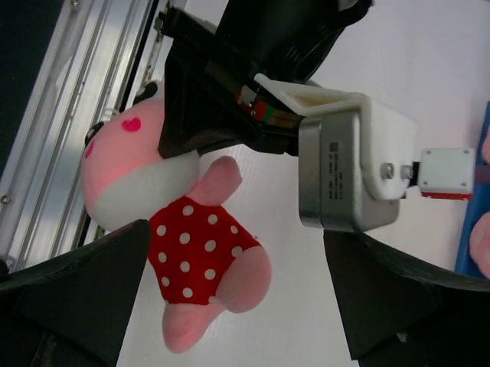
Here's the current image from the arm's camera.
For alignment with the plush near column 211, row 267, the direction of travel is left.
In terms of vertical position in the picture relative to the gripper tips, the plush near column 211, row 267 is further down.
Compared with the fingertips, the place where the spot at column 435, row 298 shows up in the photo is lower.
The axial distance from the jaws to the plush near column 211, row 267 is 13 mm.
